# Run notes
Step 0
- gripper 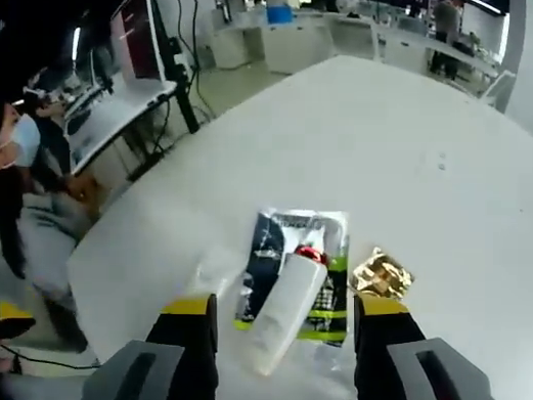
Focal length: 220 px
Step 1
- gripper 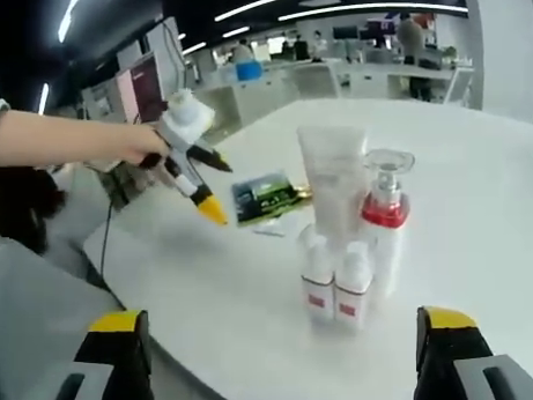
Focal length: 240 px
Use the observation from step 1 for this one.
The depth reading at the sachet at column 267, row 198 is 46.8 cm.
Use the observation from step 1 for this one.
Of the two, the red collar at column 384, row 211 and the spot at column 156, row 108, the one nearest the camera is the red collar at column 384, row 211.
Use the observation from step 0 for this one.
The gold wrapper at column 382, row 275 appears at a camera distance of 20.9 cm.
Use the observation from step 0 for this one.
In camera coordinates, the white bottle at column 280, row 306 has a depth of 17.8 cm.
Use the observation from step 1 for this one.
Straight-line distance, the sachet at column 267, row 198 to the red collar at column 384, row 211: 30.5 cm.
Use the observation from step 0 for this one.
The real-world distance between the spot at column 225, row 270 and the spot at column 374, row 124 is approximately 39.2 cm.
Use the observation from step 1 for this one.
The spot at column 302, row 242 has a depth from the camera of 18.9 cm.
